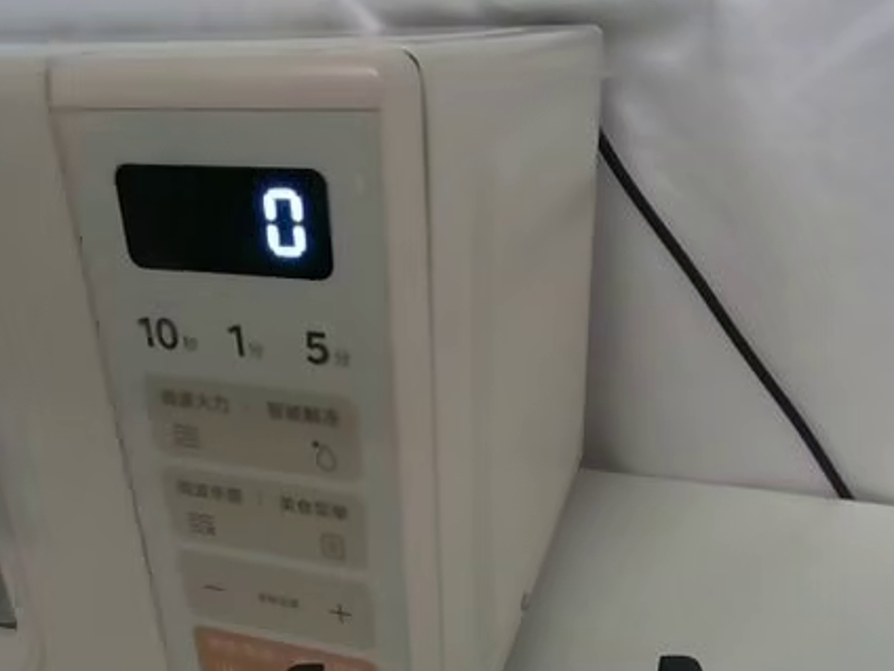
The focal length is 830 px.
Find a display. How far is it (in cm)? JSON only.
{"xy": [230, 220], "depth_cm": 18.2}
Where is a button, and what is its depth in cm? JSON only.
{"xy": [281, 600], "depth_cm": 22.6}
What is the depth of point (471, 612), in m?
0.27
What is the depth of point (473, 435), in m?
0.24
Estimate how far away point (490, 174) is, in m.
0.23
